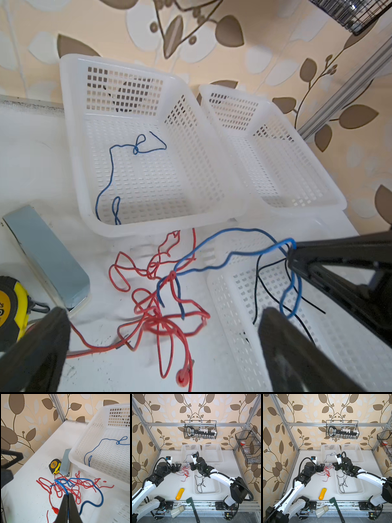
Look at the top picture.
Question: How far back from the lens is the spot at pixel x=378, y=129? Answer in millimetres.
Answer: About 716 mm

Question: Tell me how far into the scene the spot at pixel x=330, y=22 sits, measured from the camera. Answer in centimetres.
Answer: About 55.5 cm

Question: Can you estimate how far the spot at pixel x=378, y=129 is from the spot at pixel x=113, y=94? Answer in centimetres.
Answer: About 74.7 cm

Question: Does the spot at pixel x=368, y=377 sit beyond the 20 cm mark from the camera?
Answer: Yes

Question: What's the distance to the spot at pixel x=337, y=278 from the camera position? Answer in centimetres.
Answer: About 18.0 cm

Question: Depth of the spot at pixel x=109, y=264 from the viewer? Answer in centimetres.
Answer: About 31.6 cm

